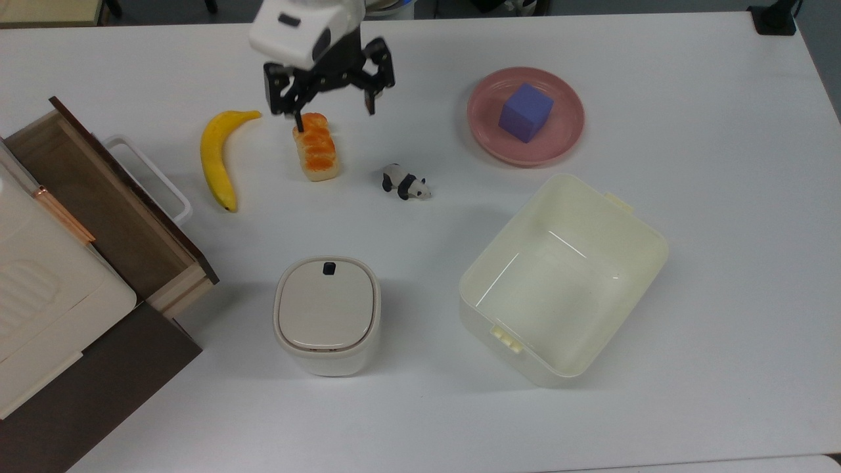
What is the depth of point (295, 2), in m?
0.538
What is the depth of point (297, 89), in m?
0.674
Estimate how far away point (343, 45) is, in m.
0.595
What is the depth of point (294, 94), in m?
0.692
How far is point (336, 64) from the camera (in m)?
0.613
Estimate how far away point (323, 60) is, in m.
0.605
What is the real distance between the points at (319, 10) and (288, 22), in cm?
3.1
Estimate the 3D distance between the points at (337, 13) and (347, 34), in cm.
5.1
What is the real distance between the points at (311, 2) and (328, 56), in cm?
7.5
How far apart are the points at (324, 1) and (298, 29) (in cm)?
3.5
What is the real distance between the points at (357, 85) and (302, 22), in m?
0.153
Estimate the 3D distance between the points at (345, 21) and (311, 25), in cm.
3.9
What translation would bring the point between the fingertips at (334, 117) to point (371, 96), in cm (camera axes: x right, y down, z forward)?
4.9, -2.0, -2.5
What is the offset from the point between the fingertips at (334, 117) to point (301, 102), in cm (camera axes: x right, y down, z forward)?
-2.9, -0.4, -6.2
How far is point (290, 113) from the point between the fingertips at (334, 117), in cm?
6.9
